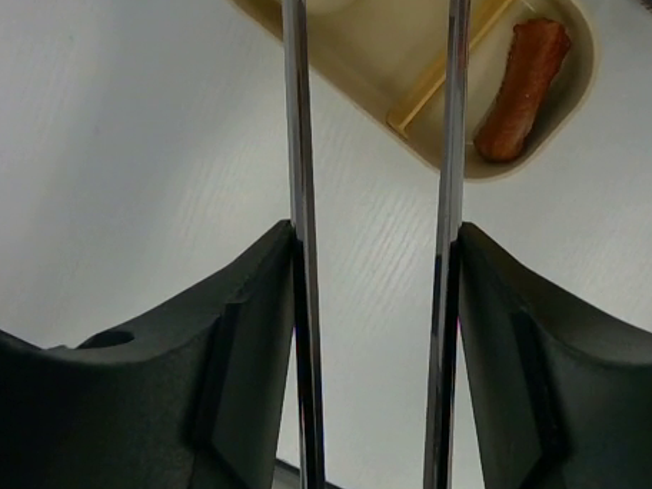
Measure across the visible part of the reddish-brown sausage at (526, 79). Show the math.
Real span ≈ 7.1 cm
Edges: (497, 162), (548, 19)
Apparent span = √((548 − 497)² + (162 − 19)²) = 152 px
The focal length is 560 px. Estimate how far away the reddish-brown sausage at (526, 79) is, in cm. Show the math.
Depth = focal length × real span ÷ apparent span = 560 × 7.1 ÷ 152 = 26.2 cm
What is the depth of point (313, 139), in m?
0.314
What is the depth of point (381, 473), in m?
0.361
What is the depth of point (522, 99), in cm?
26.8
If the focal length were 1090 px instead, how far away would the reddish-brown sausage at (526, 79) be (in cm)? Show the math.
Depth = focal length × real span ÷ apparent span = 1090 × 7.1 ÷ 152 = 50.9 cm
